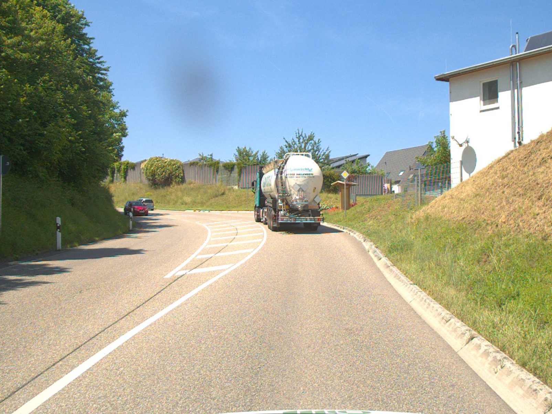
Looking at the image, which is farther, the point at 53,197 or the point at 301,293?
the point at 53,197

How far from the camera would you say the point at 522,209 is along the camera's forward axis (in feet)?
35.6

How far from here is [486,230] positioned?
11480 mm

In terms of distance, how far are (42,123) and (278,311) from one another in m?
22.1

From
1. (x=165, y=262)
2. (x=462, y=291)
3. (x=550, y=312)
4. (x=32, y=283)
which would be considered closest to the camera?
(x=550, y=312)

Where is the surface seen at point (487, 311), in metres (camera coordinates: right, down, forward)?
(2.54, 1.20, 6.59)

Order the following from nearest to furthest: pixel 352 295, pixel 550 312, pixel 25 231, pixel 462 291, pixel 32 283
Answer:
pixel 550 312, pixel 462 291, pixel 352 295, pixel 32 283, pixel 25 231

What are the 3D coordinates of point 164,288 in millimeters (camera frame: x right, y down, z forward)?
(-2066, 1441, 10413)

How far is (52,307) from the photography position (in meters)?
8.52

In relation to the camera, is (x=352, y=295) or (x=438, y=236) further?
(x=438, y=236)

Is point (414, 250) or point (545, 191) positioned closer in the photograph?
point (545, 191)

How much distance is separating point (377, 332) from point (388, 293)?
125 inches

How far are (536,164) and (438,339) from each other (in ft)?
24.4

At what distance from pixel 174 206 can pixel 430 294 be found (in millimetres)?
72246

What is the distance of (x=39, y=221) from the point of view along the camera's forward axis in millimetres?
21313

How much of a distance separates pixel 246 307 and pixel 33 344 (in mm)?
3244

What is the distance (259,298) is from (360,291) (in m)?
1.98

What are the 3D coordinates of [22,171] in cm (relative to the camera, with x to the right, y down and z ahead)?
(-1100, -146, 2468)

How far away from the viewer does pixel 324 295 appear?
9.87 m

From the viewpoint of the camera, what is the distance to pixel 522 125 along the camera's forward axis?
2262 centimetres

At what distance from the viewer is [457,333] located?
6437 mm

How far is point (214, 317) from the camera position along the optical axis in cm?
778

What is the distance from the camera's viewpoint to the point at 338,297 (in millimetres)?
9585
